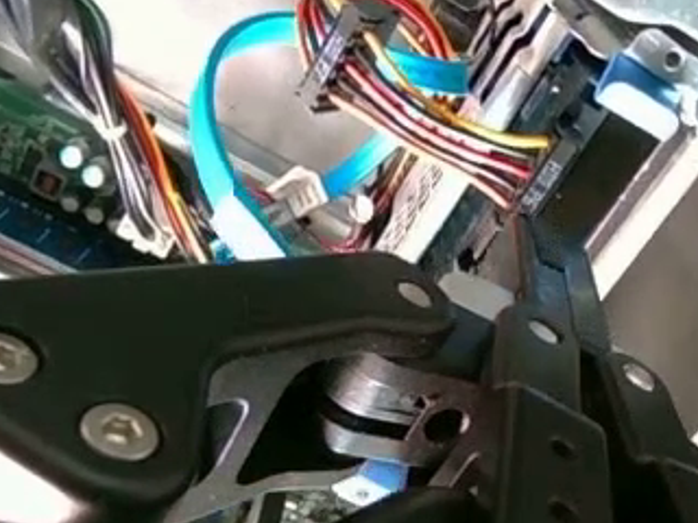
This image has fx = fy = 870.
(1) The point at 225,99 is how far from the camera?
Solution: It's roughly 34.0 cm from the lens.
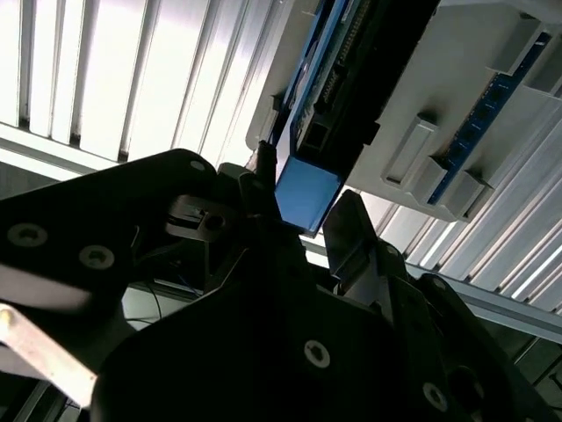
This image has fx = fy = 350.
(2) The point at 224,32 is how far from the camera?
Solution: It's roughly 24.5 cm from the lens.
